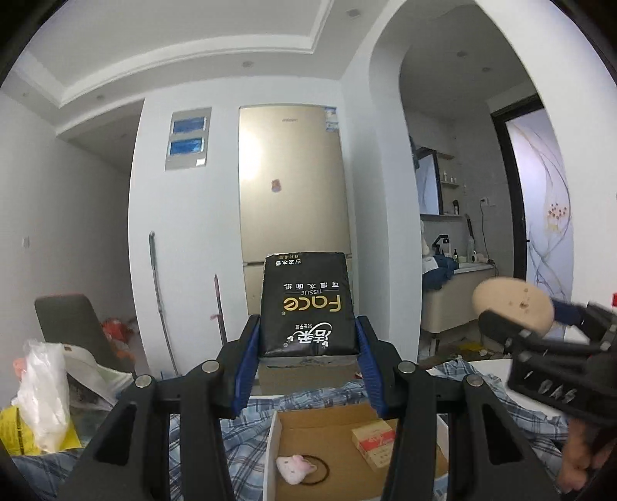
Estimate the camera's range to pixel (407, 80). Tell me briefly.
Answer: Roughly 1.38 metres from the viewpoint.
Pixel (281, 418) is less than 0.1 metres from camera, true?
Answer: No.
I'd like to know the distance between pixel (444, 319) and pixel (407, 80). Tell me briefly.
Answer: Roughly 1.85 metres in a straight line.
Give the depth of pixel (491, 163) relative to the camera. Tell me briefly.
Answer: That's 1.52 metres.
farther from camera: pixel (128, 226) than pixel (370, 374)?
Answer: Yes.
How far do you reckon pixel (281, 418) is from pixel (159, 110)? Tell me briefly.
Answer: Roughly 2.15 metres in a straight line.
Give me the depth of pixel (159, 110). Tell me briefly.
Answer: Maybe 1.35 metres.
